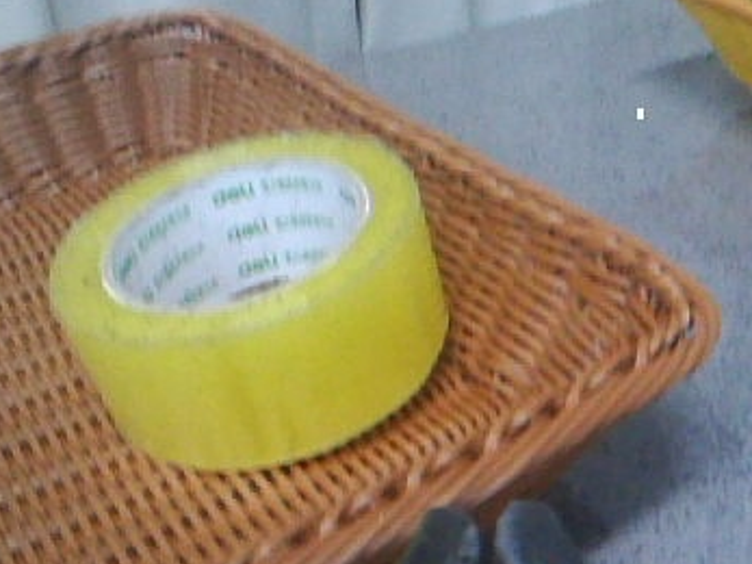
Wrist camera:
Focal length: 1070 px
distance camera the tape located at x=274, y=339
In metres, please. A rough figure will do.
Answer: 0.28 m from the camera.
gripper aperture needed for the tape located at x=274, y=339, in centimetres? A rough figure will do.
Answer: Just about 10 cm.
